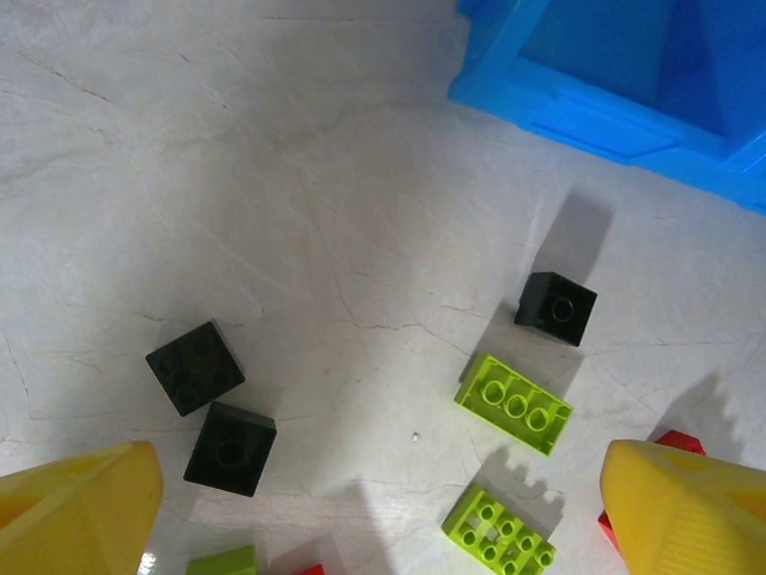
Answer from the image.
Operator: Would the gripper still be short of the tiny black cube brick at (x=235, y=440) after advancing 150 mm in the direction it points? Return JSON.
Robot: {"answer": false}
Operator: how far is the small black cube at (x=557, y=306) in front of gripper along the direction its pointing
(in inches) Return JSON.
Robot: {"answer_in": 6.0}
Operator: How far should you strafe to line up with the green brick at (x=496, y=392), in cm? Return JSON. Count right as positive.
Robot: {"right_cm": 6.5}
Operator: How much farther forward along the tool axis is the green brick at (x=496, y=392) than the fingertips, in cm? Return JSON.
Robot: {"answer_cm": 13.8}
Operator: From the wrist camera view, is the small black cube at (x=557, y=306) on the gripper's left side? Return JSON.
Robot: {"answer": false}
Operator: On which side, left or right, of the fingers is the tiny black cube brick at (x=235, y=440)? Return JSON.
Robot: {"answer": "left"}
